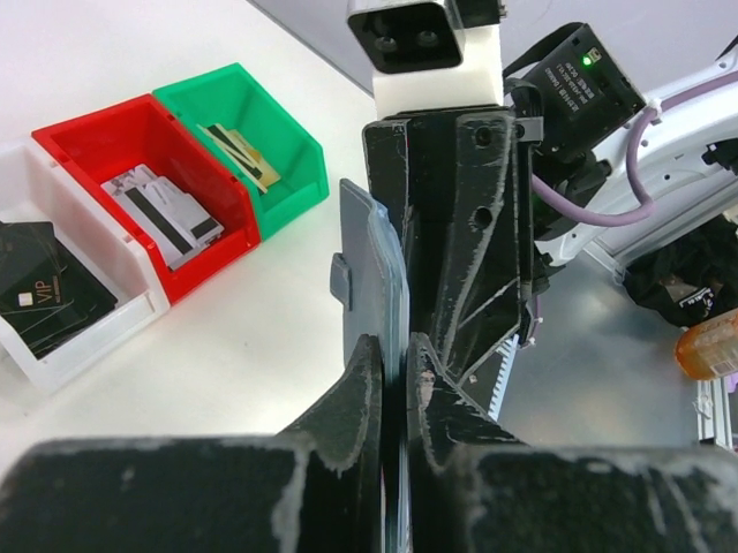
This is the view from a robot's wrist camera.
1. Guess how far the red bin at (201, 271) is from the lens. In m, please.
It's roughly 0.49 m from the lens.
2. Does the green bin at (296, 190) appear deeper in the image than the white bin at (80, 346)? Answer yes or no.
Yes.
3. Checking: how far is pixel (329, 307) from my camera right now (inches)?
Depth: 23 in.
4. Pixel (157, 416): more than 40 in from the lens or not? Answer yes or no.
No.
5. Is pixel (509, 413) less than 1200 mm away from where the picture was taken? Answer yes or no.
Yes.
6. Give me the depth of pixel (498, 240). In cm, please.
Pixel (498, 240) sits about 22 cm away.
